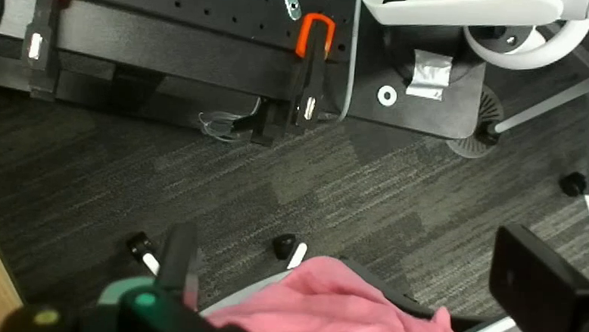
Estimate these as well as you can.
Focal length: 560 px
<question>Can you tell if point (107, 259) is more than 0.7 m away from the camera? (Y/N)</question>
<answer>Y</answer>
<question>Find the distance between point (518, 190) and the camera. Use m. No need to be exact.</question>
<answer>about 1.79 m</answer>
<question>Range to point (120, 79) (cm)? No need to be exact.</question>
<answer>about 97 cm</answer>
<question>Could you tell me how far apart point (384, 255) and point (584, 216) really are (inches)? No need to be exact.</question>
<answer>about 28 in</answer>
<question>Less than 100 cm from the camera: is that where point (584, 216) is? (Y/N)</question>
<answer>N</answer>
